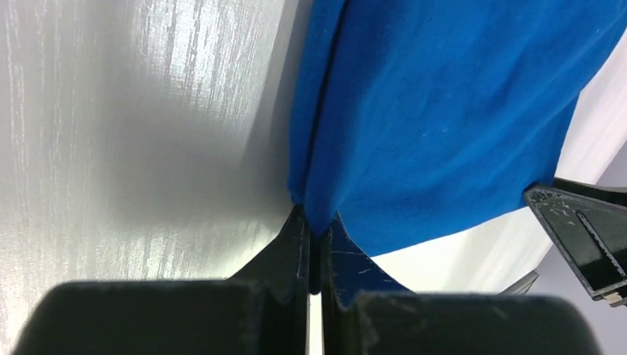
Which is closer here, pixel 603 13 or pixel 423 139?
pixel 423 139

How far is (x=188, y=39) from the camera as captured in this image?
8.9cm

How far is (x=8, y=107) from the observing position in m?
0.074

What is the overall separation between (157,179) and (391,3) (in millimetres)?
88

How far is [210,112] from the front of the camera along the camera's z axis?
10.3 cm

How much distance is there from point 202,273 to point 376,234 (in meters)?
0.085

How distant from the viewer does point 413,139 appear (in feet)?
0.528

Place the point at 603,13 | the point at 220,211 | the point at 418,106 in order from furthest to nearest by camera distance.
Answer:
1. the point at 603,13
2. the point at 418,106
3. the point at 220,211

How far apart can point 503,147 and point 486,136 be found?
0.109 feet

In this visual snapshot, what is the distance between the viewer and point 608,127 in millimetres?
452

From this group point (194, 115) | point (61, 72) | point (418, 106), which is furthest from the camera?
point (418, 106)

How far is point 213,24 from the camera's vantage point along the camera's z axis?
0.090 metres

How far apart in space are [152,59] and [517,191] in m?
0.259

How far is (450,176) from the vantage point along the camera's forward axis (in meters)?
0.200

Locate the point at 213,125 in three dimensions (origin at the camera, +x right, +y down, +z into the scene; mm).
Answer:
(-29, -15, 106)

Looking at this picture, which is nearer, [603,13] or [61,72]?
[61,72]

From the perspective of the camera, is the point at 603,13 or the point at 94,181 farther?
the point at 603,13

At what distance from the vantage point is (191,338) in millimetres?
31

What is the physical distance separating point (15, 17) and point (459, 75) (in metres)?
0.152

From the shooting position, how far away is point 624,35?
302mm

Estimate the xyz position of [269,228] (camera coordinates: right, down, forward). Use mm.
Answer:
(-17, 20, 145)

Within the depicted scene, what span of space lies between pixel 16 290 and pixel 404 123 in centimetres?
13.8

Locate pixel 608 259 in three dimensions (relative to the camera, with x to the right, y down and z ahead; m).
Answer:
(0.203, 0.056, 0.253)
